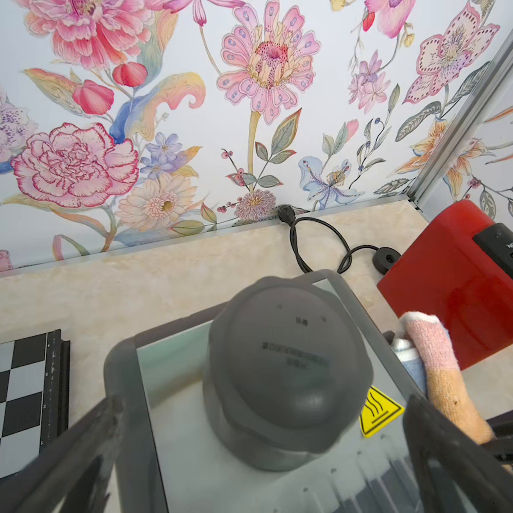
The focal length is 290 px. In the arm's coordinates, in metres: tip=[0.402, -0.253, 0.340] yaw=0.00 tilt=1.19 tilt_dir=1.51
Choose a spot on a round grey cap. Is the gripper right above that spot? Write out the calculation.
Round grey cap: at (284, 377)
Where the gripper would land: (258, 423)
Offset right in the picture ≈ 0.008 m
Offset up in the picture ≈ 0.013 m
Picture right, in the arm's axes = (cos(yaw), sin(yaw)) = (cos(0.00), sin(0.00)) = (1.000, 0.000)
Picture up, in the arm's axes = (-sin(yaw), cos(yaw)) = (0.000, 1.000)
Move = offset right × picture right + offset up × picture up = 0.008 × (1.000, 0.000) + 0.013 × (0.000, 1.000) = (0.008, 0.013) m
New position = tip + move = (0.402, -0.253) + (0.008, 0.013) = (0.410, -0.240) m
Length of the move = √(0.008² + 0.013²) = 0.015 m
Lined up (within 0.02 m)? 0.015 < 0.02, so yes
